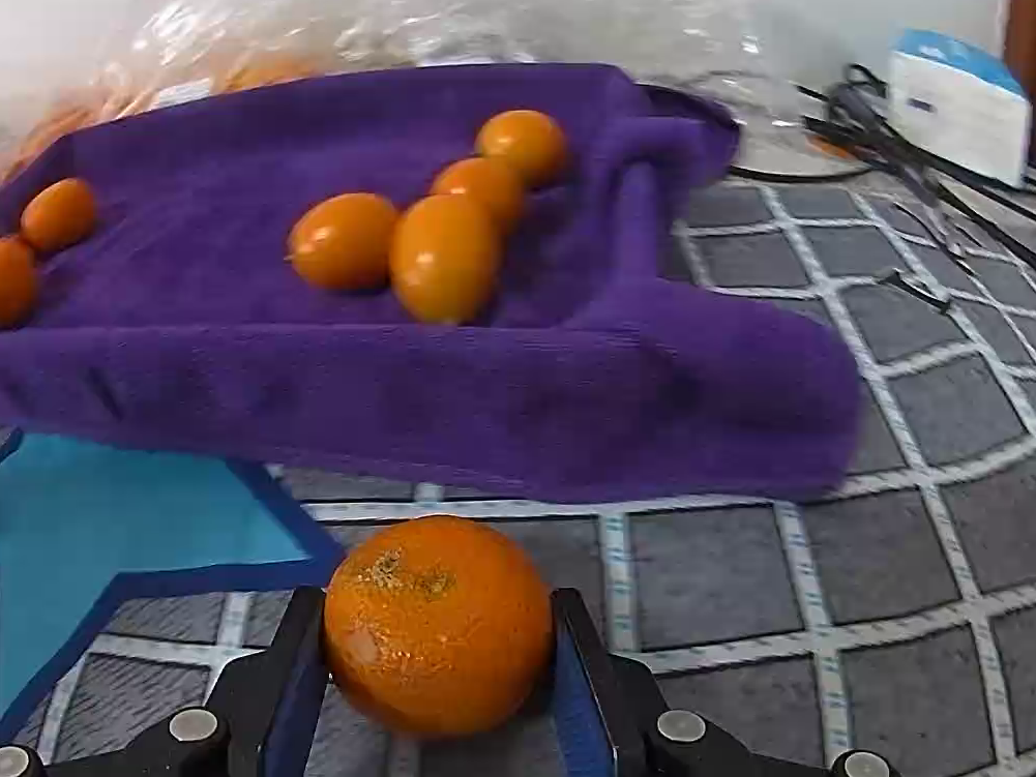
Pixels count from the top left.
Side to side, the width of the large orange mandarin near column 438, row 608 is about 0.04 m.
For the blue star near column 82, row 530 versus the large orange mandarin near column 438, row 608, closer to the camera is the large orange mandarin.
